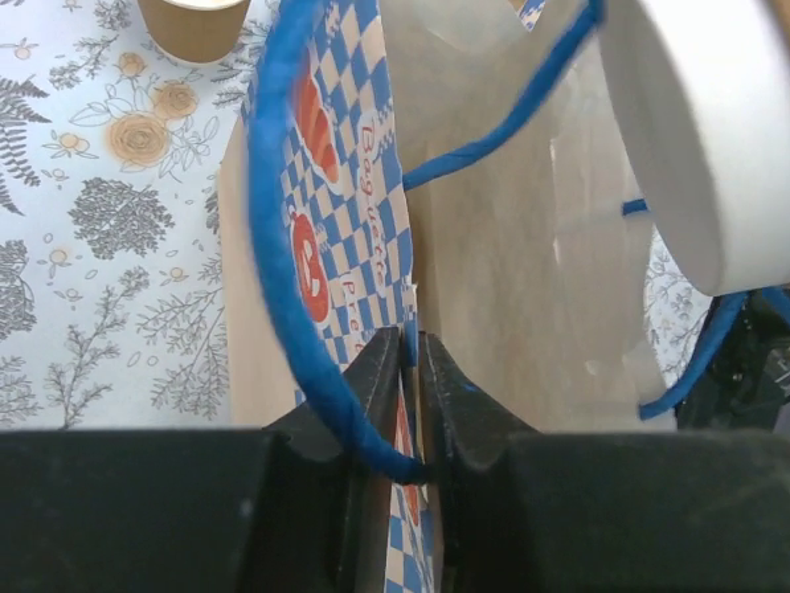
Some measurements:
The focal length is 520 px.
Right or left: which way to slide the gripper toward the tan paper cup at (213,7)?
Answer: left
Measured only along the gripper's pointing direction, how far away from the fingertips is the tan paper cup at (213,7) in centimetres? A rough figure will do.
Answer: 25 centimeters
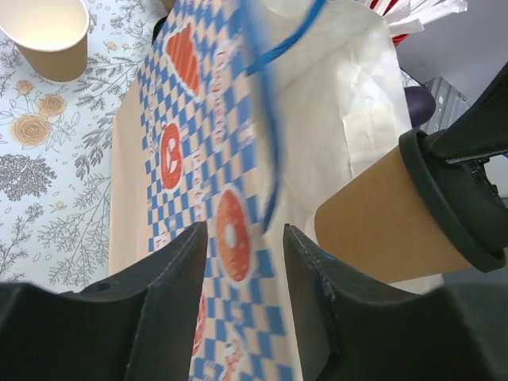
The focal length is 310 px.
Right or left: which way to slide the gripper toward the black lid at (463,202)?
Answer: right
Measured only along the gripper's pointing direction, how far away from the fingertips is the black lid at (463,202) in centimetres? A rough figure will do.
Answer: 1 centimeter
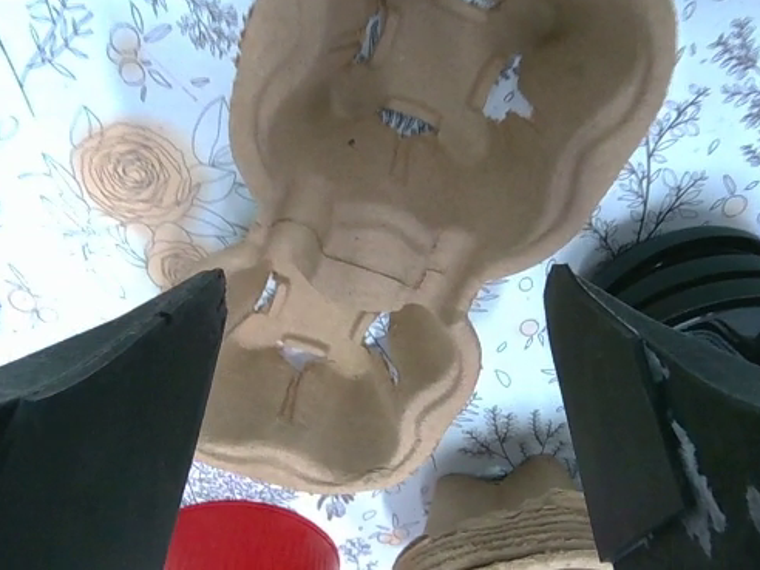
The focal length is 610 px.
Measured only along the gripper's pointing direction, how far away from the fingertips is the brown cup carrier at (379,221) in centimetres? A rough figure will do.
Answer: 3 centimeters
